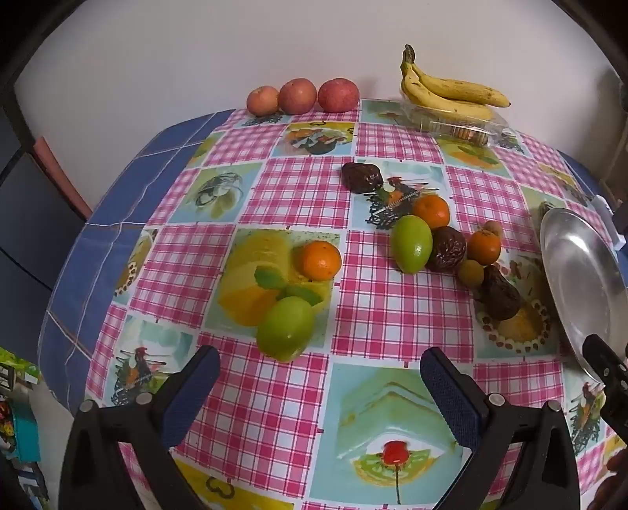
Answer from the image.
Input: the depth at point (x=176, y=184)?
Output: 32.7 centimeters.
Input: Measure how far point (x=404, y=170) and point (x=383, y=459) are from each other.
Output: 30.4 centimeters.
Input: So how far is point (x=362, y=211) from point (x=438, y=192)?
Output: 9.9 centimeters.
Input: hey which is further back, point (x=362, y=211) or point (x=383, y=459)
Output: Point (x=362, y=211).
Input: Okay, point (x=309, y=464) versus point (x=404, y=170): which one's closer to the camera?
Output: Point (x=309, y=464).
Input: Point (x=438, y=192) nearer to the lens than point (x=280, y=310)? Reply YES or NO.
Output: NO.
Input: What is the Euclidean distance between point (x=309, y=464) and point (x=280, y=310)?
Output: 12.0 centimeters.
